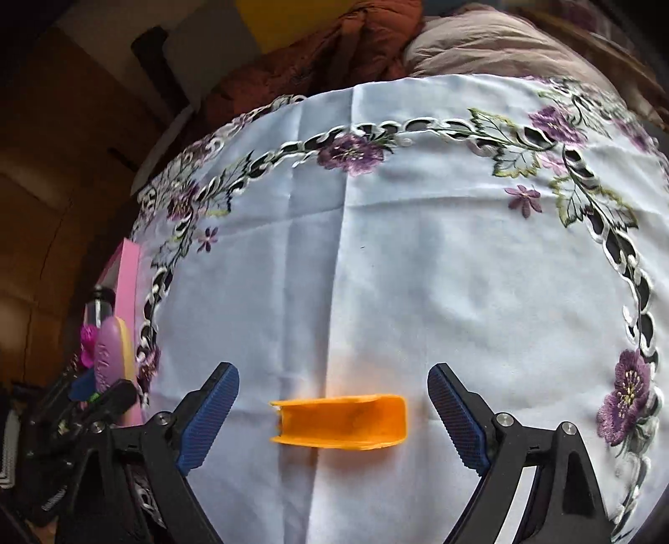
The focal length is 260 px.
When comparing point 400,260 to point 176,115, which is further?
point 176,115

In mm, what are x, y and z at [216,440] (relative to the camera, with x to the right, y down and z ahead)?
(-84, 106, 150)

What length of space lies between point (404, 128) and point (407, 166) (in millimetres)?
51

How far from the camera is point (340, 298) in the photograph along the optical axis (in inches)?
6.16

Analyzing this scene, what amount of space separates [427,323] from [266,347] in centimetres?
10.2

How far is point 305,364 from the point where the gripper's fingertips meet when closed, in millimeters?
28

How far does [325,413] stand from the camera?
133 mm

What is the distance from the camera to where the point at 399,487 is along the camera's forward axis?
0.344 ft

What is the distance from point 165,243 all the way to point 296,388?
0.821 feet

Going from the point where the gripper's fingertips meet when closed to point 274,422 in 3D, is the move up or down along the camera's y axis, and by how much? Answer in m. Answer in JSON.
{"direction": "down", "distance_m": 0.043}

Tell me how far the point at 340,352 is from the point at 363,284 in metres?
0.04

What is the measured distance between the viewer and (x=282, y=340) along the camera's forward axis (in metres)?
0.16

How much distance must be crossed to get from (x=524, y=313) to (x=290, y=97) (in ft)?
1.33

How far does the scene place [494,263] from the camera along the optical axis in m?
0.13

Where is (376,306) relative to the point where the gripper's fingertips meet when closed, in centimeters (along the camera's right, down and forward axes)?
(2.4, -2.9, 1.8)

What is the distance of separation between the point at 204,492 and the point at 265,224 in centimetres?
22.6

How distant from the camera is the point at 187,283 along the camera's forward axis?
0.21 m

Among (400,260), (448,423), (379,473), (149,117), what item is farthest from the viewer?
(149,117)

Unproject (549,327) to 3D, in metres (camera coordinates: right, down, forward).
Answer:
(0.121, 0.019, 0.105)

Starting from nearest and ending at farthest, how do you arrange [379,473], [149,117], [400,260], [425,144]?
[379,473] < [400,260] < [425,144] < [149,117]

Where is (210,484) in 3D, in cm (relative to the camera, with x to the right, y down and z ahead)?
(-9.3, 14.6, 13.8)

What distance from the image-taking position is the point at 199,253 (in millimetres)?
220

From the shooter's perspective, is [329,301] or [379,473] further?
[329,301]

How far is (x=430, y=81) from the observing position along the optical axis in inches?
7.99

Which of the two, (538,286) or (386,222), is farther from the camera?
(386,222)

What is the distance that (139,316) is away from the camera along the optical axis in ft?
0.79

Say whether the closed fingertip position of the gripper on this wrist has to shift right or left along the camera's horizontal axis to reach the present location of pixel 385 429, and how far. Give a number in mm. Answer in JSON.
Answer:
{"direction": "right", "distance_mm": 26}
